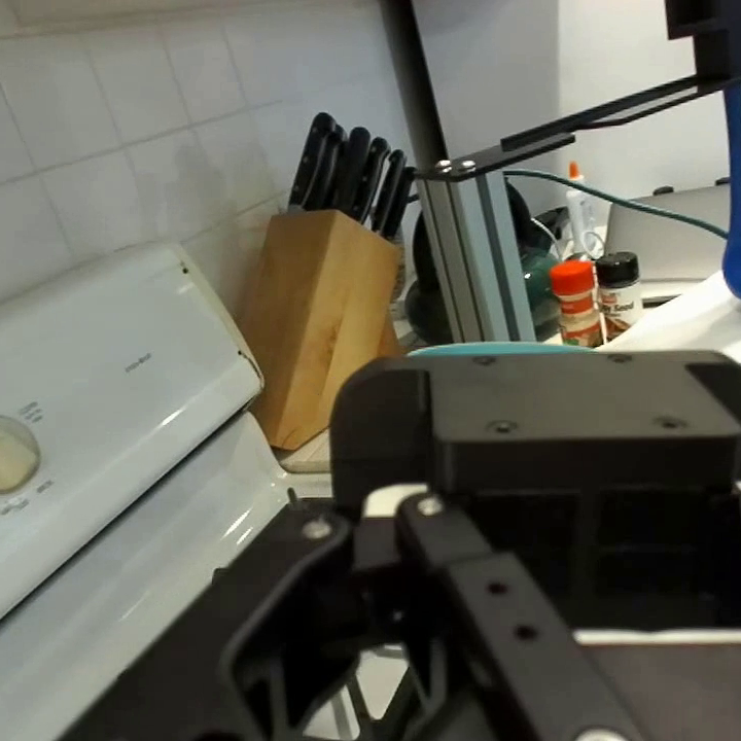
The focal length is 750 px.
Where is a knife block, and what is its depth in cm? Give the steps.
Position in the image: (315, 312)
Endpoints: (316, 435), (319, 211)
Apparent size = √((319 − 316)² + (435 − 211)²) = 224 px
True size ≈ 24.4 cm
Distance from the camera = focal length × true size ÷ apparent size = 750 × 24.4 ÷ 224 = 81.7 cm
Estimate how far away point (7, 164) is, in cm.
61.9
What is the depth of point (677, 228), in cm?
105.7
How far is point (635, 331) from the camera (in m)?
0.759
